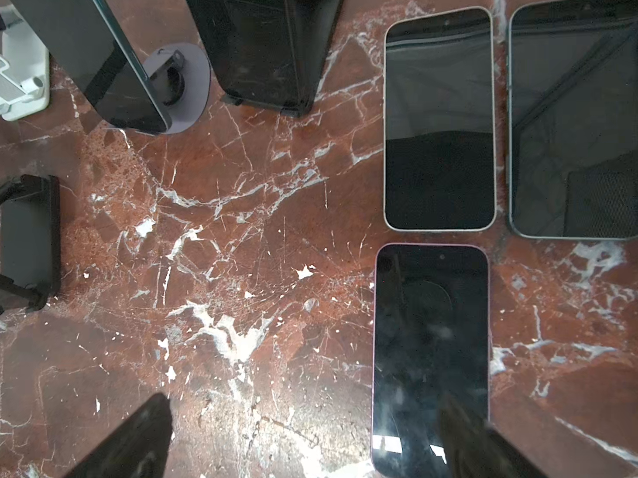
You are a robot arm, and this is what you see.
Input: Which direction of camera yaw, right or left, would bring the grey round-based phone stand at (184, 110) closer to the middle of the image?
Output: Left
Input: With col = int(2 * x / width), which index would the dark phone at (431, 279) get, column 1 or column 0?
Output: Column 1
